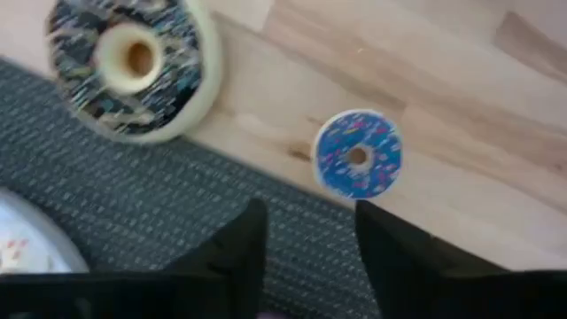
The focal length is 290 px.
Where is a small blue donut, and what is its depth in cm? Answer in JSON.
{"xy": [359, 131], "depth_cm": 15.1}
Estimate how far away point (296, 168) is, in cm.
16.9
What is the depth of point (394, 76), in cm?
15.9
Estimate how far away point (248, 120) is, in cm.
16.5
